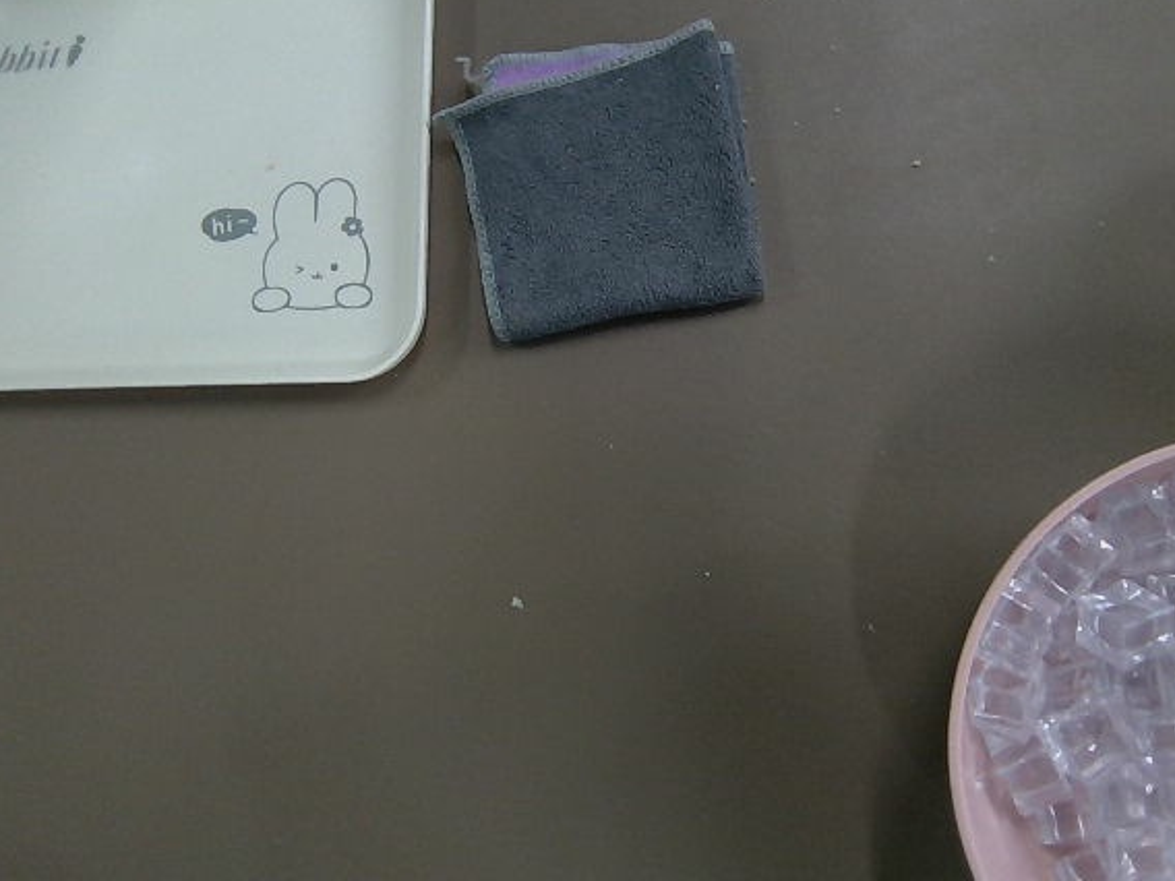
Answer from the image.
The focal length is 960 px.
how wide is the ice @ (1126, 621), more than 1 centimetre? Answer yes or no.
Yes.
